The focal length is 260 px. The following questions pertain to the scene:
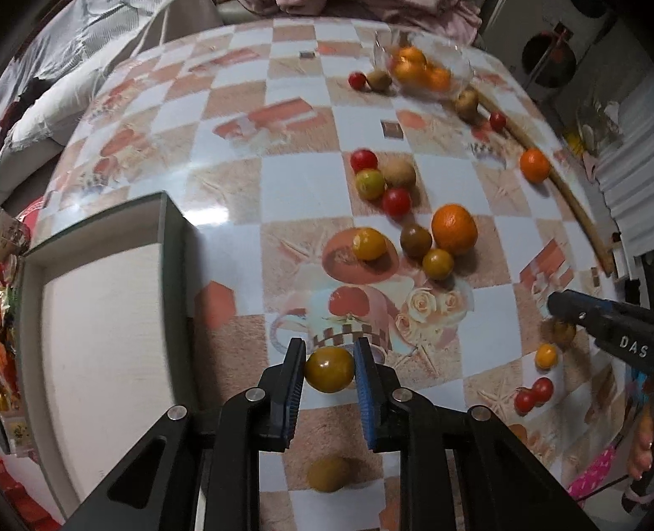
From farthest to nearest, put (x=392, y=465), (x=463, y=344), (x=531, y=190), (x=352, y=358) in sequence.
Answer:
1. (x=531, y=190)
2. (x=463, y=344)
3. (x=392, y=465)
4. (x=352, y=358)

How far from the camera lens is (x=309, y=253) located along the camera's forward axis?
0.182 metres

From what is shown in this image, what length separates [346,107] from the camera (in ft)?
0.745

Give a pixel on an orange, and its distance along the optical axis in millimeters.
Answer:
(454, 229), 166 millimeters

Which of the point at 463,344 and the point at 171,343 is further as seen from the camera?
the point at 463,344

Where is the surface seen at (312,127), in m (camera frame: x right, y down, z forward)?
(-0.014, -0.128, 0.215)

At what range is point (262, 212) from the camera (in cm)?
18.6

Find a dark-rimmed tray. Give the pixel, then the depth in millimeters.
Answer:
(174, 260), 151 millimeters

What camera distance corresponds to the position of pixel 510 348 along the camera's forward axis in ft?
0.589

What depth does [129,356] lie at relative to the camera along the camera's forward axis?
14.1 centimetres

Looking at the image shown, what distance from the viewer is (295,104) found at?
22.2 cm

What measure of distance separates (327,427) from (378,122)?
26.7cm

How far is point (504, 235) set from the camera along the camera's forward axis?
20.9cm

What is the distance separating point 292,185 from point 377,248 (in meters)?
0.083

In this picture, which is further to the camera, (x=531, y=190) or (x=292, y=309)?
(x=531, y=190)

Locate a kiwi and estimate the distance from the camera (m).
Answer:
[399, 172], 0.189 m

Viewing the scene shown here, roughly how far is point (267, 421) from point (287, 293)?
4.24 inches

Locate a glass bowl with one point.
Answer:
(453,86)

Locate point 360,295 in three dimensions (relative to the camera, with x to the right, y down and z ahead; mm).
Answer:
(23, 21, 178)

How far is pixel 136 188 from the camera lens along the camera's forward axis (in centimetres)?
18.1

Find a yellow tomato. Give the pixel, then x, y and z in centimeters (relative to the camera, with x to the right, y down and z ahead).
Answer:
(329, 370), at (0.1, 4.7, 11.1)

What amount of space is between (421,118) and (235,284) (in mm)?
250
